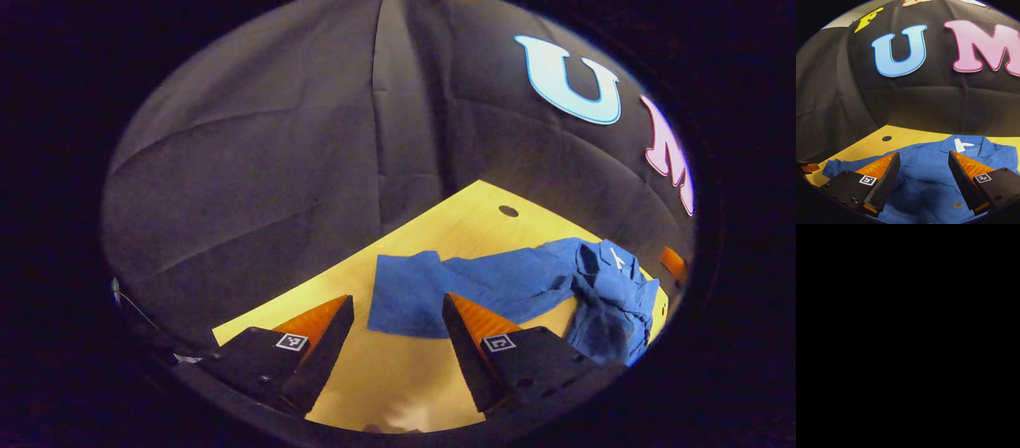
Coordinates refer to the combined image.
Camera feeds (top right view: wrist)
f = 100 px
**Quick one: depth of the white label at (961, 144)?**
13.6 inches.

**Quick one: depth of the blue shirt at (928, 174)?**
9.6 inches.

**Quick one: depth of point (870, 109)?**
26.0 inches.

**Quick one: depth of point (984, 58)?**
9.0 inches.

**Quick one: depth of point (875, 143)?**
18.9 inches.

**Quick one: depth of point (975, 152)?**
10.9 inches.

